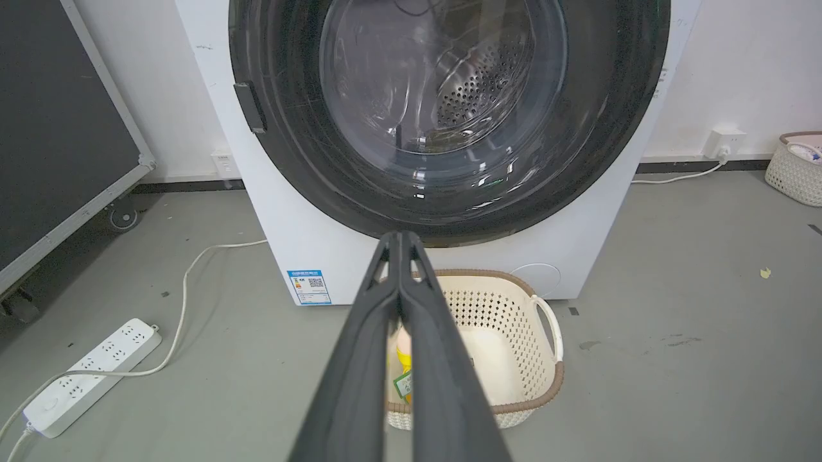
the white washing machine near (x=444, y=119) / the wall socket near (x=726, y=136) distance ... 42.6 inches.
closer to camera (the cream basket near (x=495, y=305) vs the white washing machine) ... The white washing machine.
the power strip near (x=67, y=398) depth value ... 21.1 inches.
